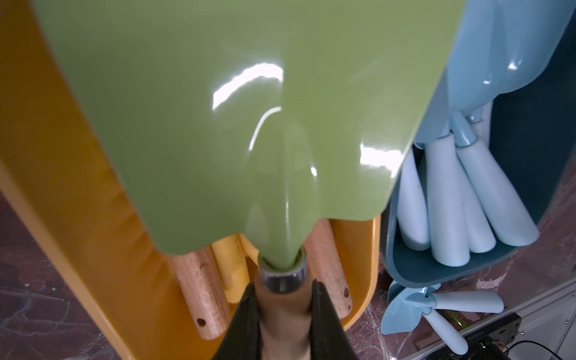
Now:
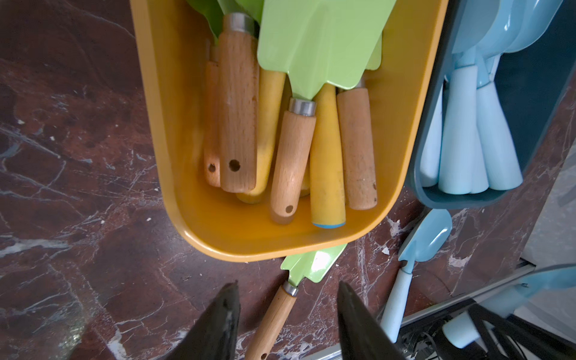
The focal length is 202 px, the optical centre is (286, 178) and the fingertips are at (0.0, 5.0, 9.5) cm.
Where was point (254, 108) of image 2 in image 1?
[205, 271]
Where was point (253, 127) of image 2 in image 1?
[208, 287]
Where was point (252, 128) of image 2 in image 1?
[207, 289]
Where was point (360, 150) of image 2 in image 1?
[323, 266]
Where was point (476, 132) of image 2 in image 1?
[464, 197]
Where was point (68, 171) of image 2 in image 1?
[73, 307]
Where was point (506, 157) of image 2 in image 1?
[512, 213]
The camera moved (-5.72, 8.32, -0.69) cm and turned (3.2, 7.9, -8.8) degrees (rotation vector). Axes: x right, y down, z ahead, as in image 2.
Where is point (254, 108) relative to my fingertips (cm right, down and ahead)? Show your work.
Same point in image 1: (205, 271)
Lens distortion: small
With the camera's turn undone = (205, 271) rotated by (-3.2, -7.9, 8.8) degrees = (152, 275)
Disparity in y = 275 - 108 = 167 px
Pixels from centre = 275 - 178 = 97 px
Depth = (focal length * move down - pixels from centre * move ahead) / disparity = (202 * 8.32 - 97 * (-0.69)) / 167 = (1680.64 - (-66.93)) / 167 = 1747.57 / 167 = 10.5 cm
Right of the camera ~ -1.7 cm
Down from the camera ~ -3.4 cm
Offset = (right, down, depth) - fingertips = (-1.7, -3.4, 10.5) - (0.0, 5.0, 9.5) = (-1.7, -8.4, 1.0) cm
Would closing now pinch that exact spot? no
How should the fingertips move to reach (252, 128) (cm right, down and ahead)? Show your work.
Same point in image 1: (207, 289)
Lens distortion: small
With the camera's turn undone = (207, 289) rotated by (-3.2, -7.9, 8.8) degrees = (150, 296)
Disparity in y = 296 - 128 = 168 px
Pixels from centre = 296 - 178 = 118 px
Depth = (focal length * move down - pixels from centre * move ahead) / disparity = (202 * 8.32 - 118 * (-0.69)) / 168 = (1680.64 - (-81.42)) / 168 = 1762.06 / 168 = 10.5 cm
Right of the camera = (x - centre x) * depth / focal length = (252 - 286) * 10.5 / 202 = -1.8 cm
Down from the camera = (y - centre y) * depth / focal length = (128 - 178) * 10.5 / 202 = -2.6 cm
Offset = (right, down, depth) - fingertips = (-1.8, -2.6, 10.5) - (0.0, 5.0, 9.5) = (-1.8, -7.6, 1.0) cm
Would closing now pinch that exact spot? no
